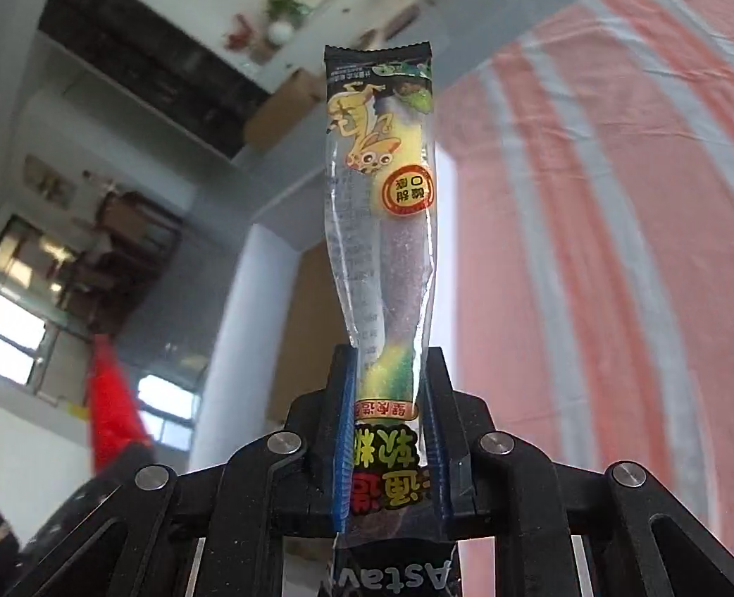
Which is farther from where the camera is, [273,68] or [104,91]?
[104,91]

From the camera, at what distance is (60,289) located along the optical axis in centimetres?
385.5

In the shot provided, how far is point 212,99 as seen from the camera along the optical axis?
9.889ft

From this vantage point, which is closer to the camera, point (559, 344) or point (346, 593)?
point (346, 593)

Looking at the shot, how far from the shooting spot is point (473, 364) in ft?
1.255

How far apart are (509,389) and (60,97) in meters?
4.546

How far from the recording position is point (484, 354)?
14.88 inches

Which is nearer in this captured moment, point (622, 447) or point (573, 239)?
point (622, 447)

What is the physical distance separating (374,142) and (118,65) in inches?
144.65

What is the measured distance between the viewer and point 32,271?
3.752 metres

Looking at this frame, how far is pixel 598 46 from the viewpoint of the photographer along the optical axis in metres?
0.401

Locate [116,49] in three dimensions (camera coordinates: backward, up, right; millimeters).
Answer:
(-2560, 1859, -1996)

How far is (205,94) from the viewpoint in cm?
297.1

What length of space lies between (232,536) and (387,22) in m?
2.953

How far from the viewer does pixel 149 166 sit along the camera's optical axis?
3.876m

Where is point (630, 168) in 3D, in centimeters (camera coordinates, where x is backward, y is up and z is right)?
(-32.6, 11.1, 23.7)

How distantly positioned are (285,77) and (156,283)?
7.849ft

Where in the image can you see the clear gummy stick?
[381,197]
